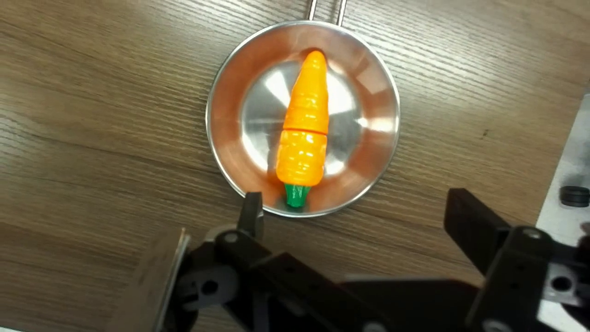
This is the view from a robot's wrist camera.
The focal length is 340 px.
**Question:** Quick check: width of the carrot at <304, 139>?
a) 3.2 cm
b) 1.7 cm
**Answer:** a

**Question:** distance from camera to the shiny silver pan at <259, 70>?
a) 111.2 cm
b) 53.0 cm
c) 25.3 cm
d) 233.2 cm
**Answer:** c

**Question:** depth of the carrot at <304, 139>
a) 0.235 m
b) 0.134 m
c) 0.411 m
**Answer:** a

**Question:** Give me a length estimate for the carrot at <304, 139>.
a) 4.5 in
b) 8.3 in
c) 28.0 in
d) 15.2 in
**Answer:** a

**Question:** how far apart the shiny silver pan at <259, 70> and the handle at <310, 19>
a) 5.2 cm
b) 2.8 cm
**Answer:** a

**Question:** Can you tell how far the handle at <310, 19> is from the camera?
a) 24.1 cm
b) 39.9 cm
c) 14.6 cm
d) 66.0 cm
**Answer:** a

